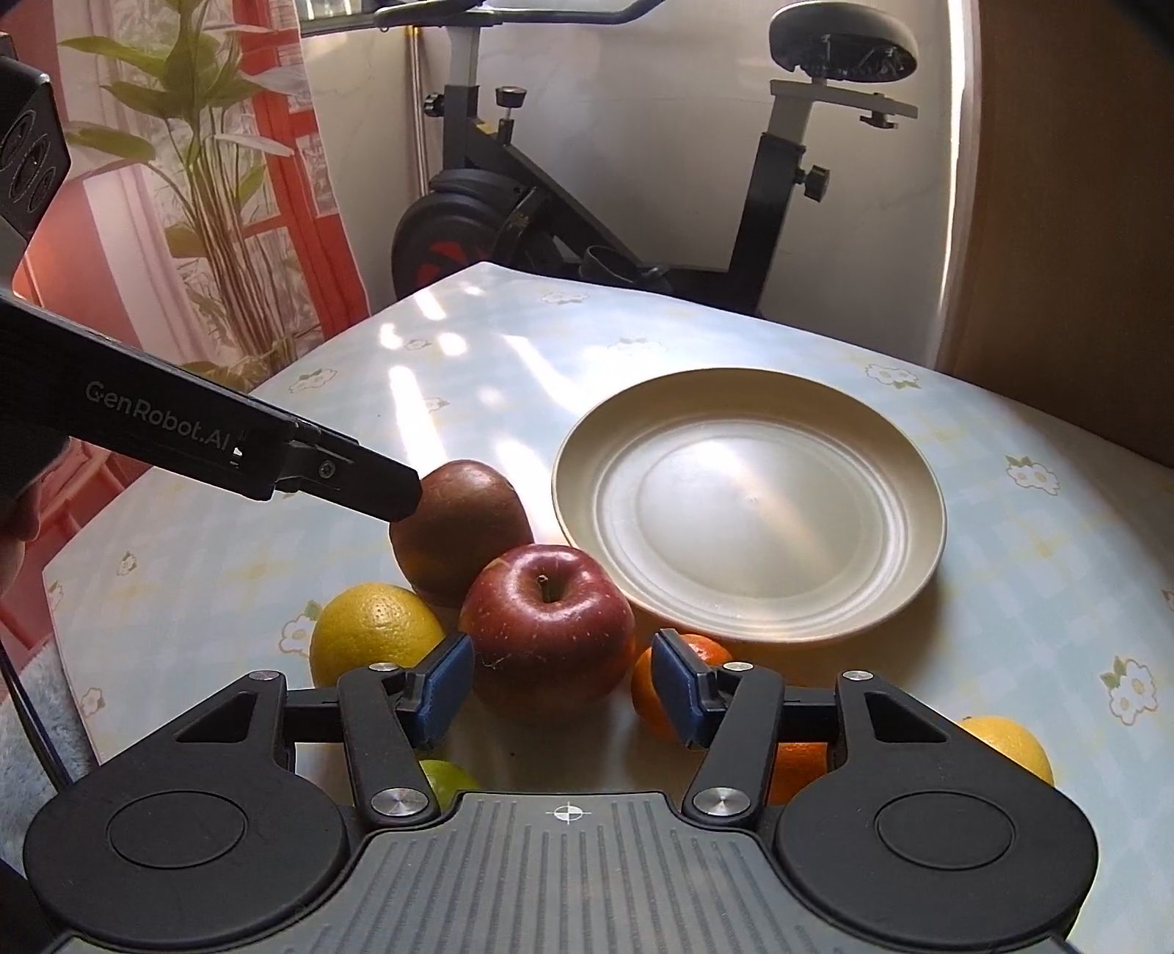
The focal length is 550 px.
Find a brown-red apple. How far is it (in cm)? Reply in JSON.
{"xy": [458, 528], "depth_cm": 20.6}
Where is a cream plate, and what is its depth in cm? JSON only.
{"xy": [747, 506], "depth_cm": 26.6}
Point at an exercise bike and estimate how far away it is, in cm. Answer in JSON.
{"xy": [566, 208], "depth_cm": 82.3}
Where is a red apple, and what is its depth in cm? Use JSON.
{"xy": [547, 633], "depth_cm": 14.0}
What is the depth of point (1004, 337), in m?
0.324
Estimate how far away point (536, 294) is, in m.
0.514
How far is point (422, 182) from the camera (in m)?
1.169
